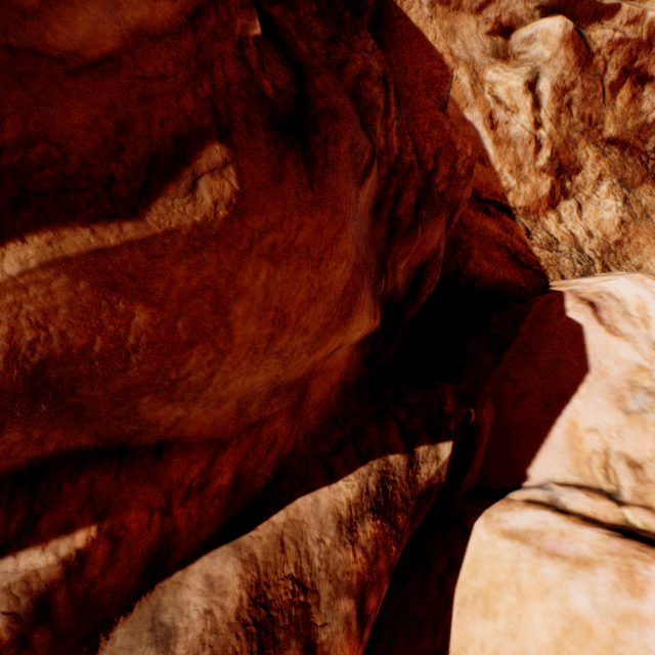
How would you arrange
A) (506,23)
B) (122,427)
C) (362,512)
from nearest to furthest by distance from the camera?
1. (122,427)
2. (362,512)
3. (506,23)

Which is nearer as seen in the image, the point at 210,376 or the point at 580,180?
the point at 210,376

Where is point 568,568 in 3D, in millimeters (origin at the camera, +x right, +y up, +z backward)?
(2362, -2362, -3209)

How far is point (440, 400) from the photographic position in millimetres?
3695

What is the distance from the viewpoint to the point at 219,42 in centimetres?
223

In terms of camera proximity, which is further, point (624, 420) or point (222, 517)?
point (624, 420)

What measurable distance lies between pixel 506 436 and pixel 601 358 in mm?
2684

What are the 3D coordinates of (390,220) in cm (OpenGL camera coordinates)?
(83, 140, -429)

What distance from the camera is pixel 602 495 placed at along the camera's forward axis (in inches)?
168

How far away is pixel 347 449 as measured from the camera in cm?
326

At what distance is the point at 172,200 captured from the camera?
1.89 meters

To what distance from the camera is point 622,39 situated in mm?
9148

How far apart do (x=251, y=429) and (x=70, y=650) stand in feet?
5.01

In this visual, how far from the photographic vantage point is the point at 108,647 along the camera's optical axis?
169 centimetres

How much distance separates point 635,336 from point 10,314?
906cm

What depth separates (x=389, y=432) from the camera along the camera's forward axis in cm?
344

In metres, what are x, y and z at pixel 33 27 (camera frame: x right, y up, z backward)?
(-1.60, 1.63, -1.78)

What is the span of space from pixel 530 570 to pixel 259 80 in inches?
199

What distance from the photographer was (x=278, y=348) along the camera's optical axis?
2.61 meters

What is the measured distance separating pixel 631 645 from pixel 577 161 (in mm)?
11481

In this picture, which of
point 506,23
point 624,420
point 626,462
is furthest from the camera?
point 506,23

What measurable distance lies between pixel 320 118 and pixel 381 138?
167 cm

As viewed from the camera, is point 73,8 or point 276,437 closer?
point 73,8
